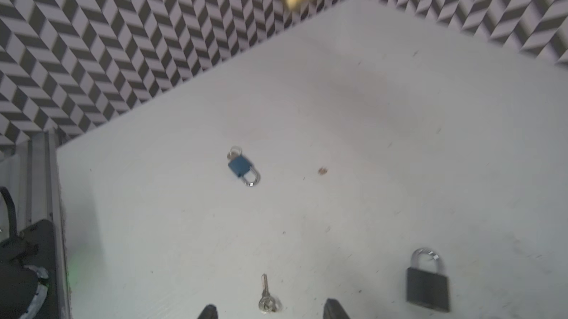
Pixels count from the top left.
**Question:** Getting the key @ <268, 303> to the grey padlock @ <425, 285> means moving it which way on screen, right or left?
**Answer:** Right.

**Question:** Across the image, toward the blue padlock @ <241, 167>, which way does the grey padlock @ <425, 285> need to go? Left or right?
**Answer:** Left.

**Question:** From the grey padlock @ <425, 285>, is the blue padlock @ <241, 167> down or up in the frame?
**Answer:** Up.

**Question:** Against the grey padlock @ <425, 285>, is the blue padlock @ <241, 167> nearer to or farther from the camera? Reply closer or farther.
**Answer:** Farther.

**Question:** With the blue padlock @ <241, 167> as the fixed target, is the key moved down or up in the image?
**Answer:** Up.

